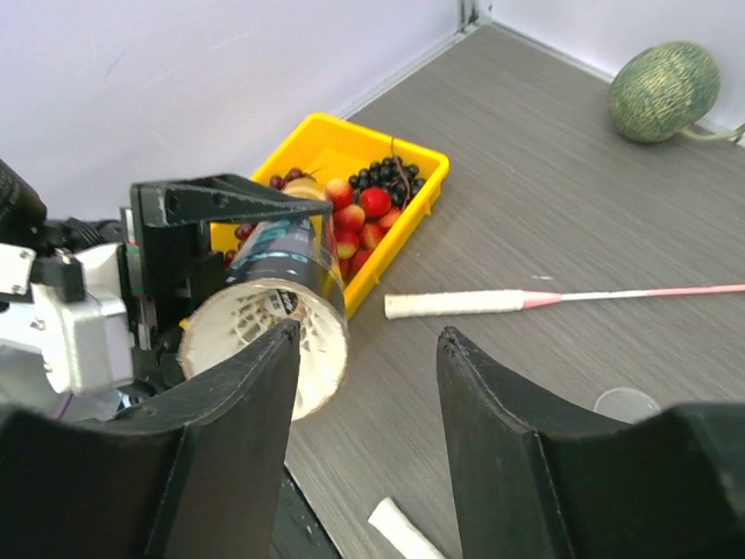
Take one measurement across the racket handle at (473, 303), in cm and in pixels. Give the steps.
True span ≈ 16.1 cm
Opposite edges: (384, 307), (523, 301)
Apparent span = √((523 − 384)² + (307 − 301)²) = 139 px
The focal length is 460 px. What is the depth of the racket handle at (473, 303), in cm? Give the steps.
Distance from the camera = focal length × true span ÷ apparent span = 460 × 16.1 ÷ 139 = 53.3 cm
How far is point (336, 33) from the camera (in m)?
0.739
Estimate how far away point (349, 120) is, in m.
0.762
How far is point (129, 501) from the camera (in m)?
0.052
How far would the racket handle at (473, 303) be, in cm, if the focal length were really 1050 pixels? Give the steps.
Distance from the camera = focal length × true span ÷ apparent span = 1050 × 16.1 ÷ 139 = 121.6 cm
